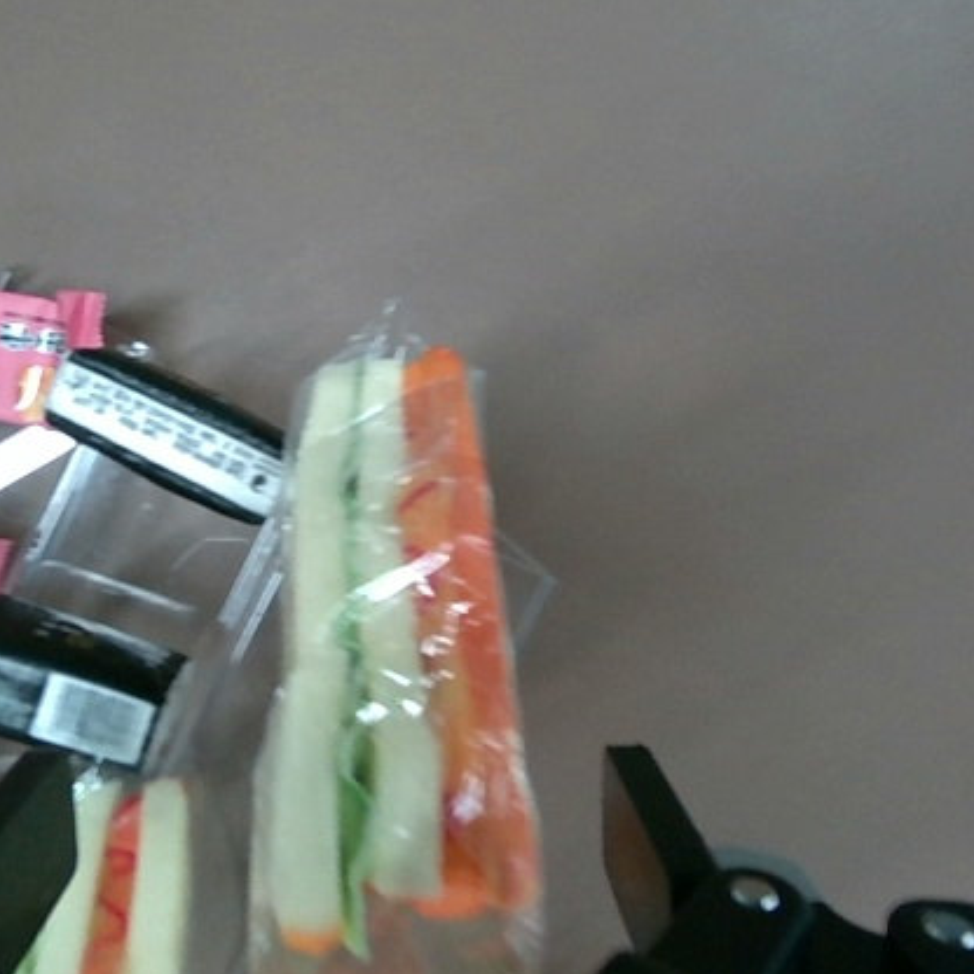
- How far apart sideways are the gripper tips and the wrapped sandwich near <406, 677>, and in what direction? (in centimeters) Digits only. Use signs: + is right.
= 1.0
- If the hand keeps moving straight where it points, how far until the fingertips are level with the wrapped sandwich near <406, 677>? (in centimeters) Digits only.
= 4.4
